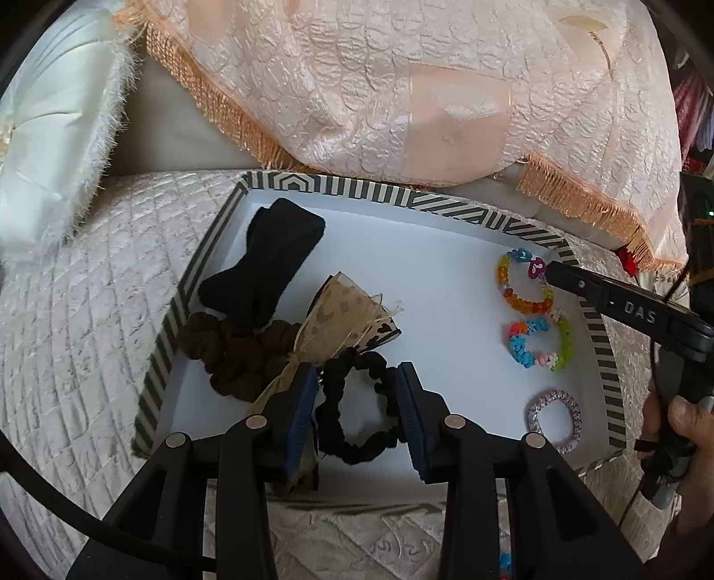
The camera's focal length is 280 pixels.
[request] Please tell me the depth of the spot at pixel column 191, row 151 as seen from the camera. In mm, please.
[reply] The spot at pixel column 191, row 151 sits about 285 mm away.
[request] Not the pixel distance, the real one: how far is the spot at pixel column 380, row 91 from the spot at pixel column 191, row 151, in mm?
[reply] ~261 mm
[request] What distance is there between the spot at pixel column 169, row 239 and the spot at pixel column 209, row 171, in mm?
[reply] They're about 149 mm apart.
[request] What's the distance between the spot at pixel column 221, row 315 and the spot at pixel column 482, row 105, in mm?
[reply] My estimate is 284 mm.
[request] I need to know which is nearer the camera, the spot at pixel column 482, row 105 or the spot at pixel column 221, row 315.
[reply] I'd say the spot at pixel column 221, row 315.
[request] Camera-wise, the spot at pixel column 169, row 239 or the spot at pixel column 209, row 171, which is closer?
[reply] The spot at pixel column 169, row 239 is the nearer one.
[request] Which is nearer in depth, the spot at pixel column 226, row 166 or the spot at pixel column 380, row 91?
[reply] Should be the spot at pixel column 380, row 91.
